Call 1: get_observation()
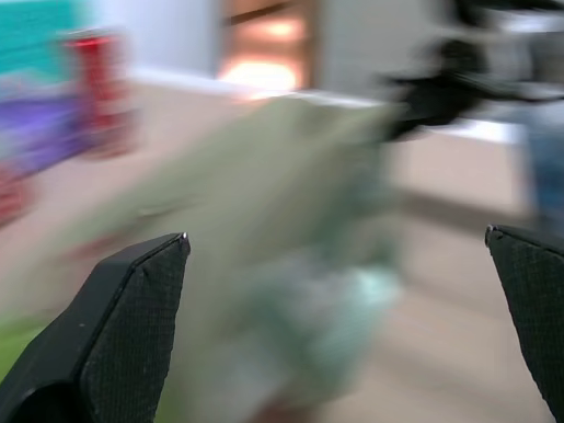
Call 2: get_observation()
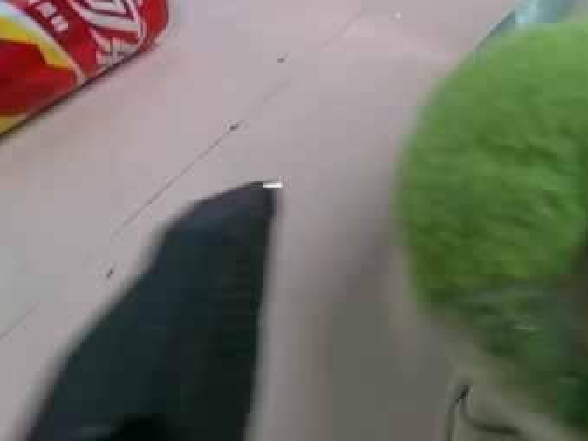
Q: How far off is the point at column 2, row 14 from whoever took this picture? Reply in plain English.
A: About 12.4 inches from the camera.
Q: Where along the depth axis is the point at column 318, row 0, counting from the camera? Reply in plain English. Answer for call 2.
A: It's 17.2 inches away.
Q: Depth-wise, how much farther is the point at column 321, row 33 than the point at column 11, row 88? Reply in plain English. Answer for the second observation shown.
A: My estimate is 3.7 inches.
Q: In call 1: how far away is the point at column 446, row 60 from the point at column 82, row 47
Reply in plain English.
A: About 14.6 inches, straight-line.
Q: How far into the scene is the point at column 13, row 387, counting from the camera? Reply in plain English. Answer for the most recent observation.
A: The depth is 9.1 inches.
